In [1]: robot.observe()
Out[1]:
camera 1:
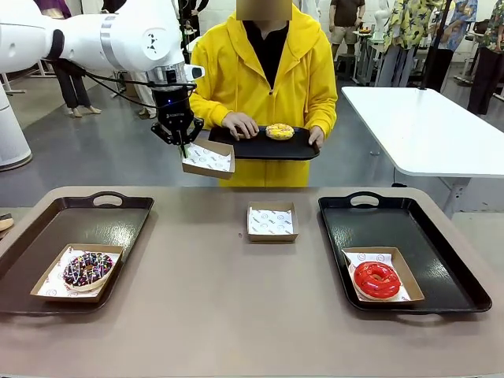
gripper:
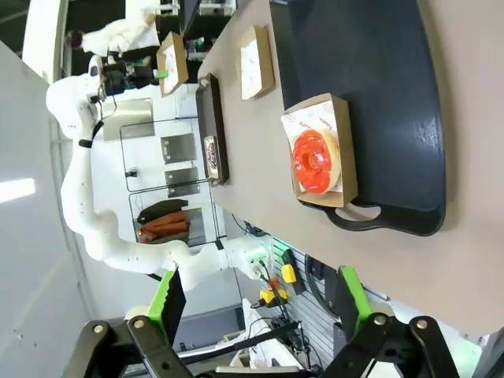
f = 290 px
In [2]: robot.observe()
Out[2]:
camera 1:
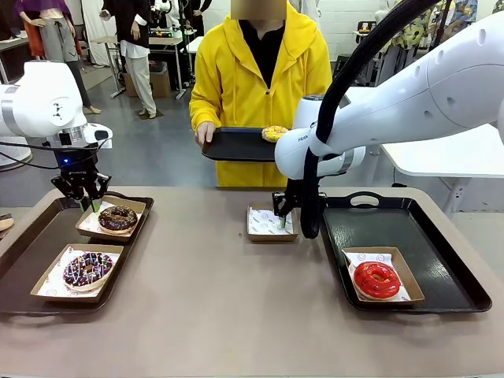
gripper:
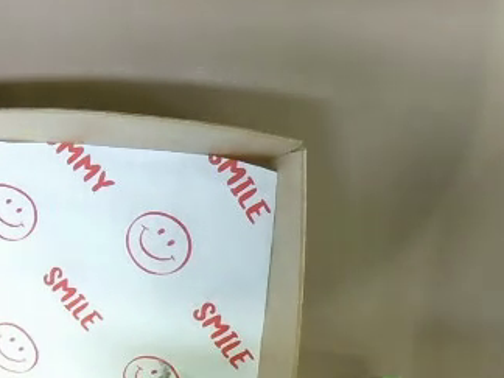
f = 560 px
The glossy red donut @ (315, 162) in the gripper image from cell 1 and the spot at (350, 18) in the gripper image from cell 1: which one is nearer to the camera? The spot at (350, 18) in the gripper image from cell 1.
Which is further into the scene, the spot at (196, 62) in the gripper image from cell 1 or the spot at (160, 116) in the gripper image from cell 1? The spot at (160, 116) in the gripper image from cell 1.
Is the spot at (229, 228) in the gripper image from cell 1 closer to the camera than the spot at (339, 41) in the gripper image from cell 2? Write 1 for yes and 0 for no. 0
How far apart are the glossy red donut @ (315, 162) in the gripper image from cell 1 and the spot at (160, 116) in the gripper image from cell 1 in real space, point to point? 4.1m.
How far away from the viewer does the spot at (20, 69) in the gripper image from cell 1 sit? 2.2m.
